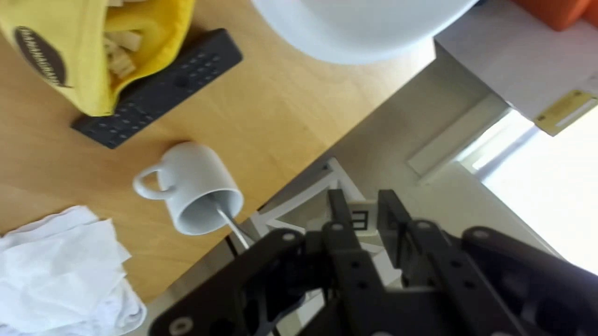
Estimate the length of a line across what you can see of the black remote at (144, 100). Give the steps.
Physical size: about 17.5 cm
Edge pixels: (90, 137), (233, 42)
Size in the image = sqrt((233 - 90)^2 + (137 - 42)^2) = 172 px
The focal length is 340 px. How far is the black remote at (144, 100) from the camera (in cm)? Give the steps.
Depth = focal length * physical size / size in the image = 340 * 17.5 / 172 = 34.6 cm
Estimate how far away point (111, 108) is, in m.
0.323
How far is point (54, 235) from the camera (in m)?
0.426
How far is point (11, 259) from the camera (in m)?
0.401
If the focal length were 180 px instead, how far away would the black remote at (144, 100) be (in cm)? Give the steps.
Depth = focal length * physical size / size in the image = 180 * 17.5 / 172 = 18.3 cm
